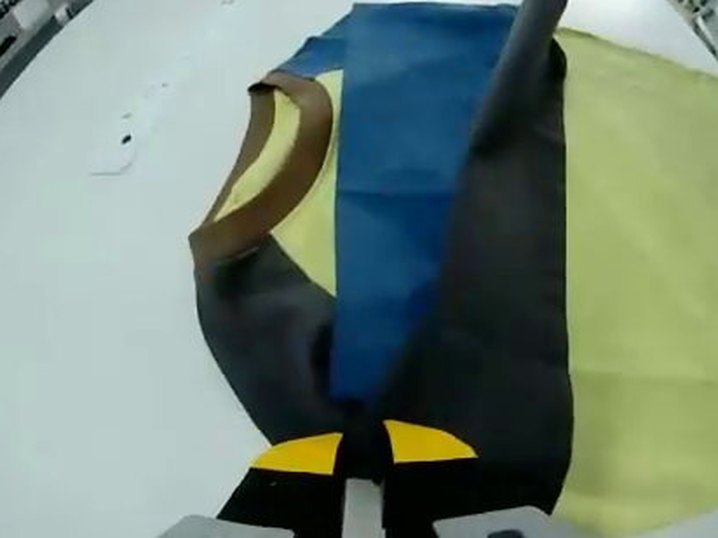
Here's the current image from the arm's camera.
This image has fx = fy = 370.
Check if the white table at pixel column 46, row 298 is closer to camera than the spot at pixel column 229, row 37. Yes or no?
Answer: yes
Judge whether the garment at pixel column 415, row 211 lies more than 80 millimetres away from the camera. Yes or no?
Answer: yes
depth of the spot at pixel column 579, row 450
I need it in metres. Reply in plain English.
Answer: The spot at pixel column 579, row 450 appears at a camera distance of 0.121 metres.
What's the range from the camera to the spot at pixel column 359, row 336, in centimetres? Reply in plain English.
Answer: The depth of the spot at pixel column 359, row 336 is 13.6 centimetres.
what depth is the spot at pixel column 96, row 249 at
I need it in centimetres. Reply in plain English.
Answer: The distance between the lens and the spot at pixel column 96, row 249 is 19.7 centimetres.
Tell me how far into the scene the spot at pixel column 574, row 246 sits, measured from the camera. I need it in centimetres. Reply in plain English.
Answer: Relative to the camera, the spot at pixel column 574, row 246 sits at a depth of 15.9 centimetres.
